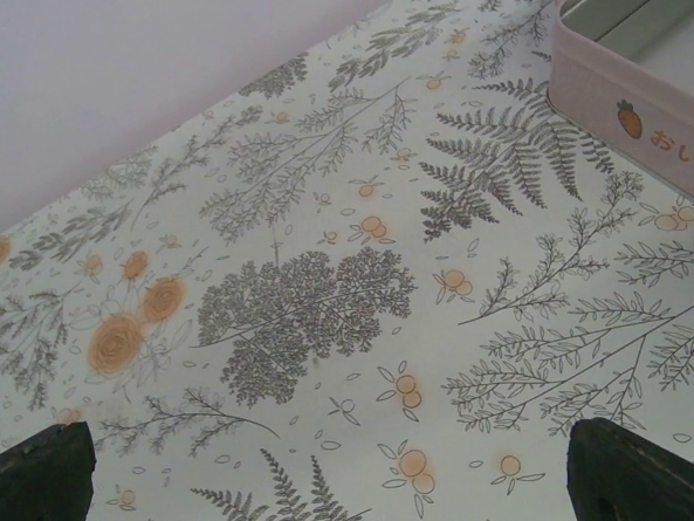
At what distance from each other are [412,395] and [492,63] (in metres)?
0.216

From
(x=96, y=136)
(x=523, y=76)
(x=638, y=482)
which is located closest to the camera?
(x=638, y=482)

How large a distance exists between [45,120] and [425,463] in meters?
0.338

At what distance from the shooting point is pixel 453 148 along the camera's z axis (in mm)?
309

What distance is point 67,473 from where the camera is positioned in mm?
84

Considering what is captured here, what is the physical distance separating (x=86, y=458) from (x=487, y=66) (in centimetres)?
32.0

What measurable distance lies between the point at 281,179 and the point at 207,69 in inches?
4.54

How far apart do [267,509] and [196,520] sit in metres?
0.039

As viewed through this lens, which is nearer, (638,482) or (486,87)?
(638,482)

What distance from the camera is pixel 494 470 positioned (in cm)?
22.6

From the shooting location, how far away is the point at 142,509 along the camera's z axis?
0.851 feet

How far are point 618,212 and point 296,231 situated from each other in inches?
6.92

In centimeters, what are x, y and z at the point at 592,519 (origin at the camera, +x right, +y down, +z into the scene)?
(4.2, 4.4, 8.8)

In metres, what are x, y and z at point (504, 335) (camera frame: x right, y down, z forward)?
(0.077, 0.037, 0.251)

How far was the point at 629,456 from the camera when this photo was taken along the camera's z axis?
7.7cm

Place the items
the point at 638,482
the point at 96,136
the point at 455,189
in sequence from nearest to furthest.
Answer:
the point at 638,482
the point at 455,189
the point at 96,136

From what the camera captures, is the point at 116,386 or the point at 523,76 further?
the point at 523,76

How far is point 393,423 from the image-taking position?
0.808ft

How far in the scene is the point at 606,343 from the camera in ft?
0.779

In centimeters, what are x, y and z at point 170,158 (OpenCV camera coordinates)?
(-13.3, -7.6, 37.4)

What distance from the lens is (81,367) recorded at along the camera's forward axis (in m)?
0.311

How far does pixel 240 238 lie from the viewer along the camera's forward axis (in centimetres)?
32.2
